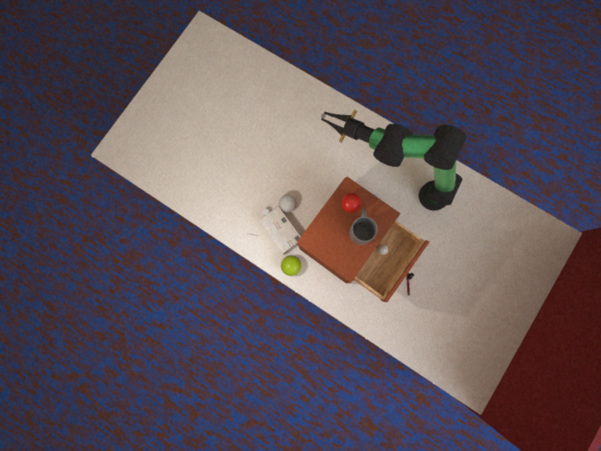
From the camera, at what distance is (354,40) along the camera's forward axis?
2.394m

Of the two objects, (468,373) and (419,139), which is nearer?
(419,139)

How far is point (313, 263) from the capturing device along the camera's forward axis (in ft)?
5.094

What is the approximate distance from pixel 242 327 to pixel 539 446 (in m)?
1.466

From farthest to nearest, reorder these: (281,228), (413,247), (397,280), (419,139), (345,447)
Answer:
(345,447), (281,228), (413,247), (397,280), (419,139)

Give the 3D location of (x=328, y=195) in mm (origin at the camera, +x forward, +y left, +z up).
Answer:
(1595, -119, 126)

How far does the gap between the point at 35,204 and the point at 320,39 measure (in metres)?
2.045

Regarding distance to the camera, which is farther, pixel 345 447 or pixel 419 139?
pixel 345 447

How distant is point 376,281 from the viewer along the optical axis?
4.610 feet

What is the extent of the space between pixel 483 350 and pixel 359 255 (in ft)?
2.160

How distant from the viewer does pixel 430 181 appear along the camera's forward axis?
5.097 ft

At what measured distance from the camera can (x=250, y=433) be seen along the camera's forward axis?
6.729ft

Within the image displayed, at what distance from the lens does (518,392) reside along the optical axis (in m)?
1.313

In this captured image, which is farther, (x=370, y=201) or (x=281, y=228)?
(x=281, y=228)

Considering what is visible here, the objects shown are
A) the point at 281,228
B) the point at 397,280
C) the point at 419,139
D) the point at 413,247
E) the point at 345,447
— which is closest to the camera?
the point at 419,139

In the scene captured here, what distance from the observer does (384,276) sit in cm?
140.7

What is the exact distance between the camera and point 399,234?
4.689 ft

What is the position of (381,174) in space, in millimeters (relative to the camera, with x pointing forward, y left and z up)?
(1601, -343, 219)

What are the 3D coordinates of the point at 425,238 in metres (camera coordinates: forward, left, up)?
(1.550, -0.515, -0.054)

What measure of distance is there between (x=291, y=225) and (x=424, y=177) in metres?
0.596

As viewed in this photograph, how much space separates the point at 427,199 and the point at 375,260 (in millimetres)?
359

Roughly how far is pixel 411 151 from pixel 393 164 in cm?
7.3

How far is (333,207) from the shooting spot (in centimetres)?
134.5
